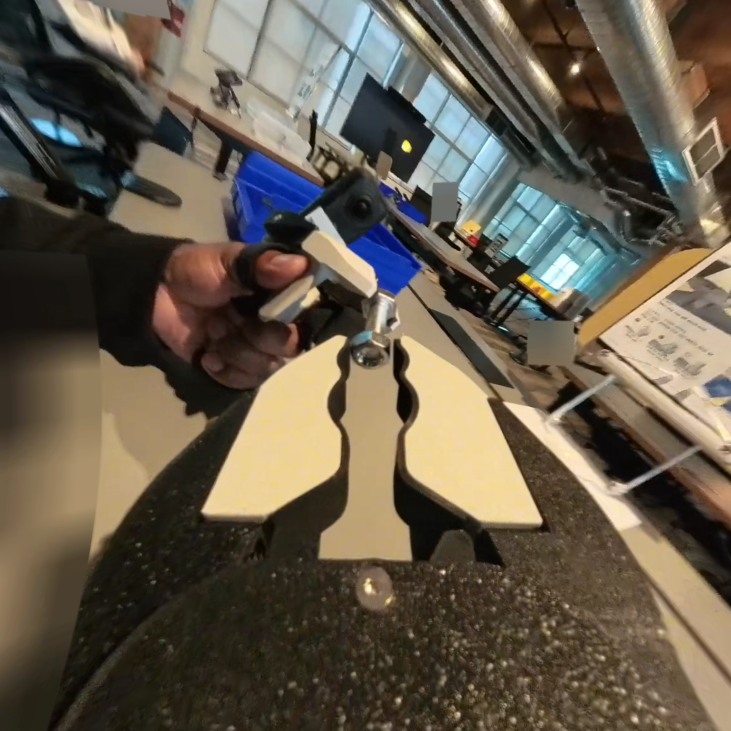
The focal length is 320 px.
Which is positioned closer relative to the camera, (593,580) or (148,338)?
(593,580)

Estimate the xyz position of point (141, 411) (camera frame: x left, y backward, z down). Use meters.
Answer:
(0.149, -0.220, 0.031)

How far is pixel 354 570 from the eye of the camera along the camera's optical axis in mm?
51

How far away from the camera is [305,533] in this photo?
0.07 m

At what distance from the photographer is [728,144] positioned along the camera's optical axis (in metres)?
3.31

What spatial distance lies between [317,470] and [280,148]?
84.12 inches

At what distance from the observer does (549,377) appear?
4.35 meters

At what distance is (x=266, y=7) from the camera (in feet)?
15.45

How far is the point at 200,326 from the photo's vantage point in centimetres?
22.3

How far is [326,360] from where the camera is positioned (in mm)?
107

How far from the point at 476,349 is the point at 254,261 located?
2.132 feet

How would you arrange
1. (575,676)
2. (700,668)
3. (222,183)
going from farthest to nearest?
(222,183) > (700,668) > (575,676)

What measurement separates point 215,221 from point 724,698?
2.661 feet

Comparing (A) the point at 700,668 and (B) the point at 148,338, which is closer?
(B) the point at 148,338

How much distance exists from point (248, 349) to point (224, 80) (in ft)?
7.67

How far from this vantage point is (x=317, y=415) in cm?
8.5

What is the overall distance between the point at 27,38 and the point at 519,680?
2452mm

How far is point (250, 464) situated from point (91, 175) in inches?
100.08

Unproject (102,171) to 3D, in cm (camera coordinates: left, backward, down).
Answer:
(145.7, -180.9, -107.6)

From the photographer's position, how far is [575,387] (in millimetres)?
1676

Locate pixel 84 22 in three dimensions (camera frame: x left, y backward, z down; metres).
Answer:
(1.152, -1.331, -1.404)

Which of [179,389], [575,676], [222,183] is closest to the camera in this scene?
[575,676]

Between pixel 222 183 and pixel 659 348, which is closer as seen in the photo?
pixel 659 348
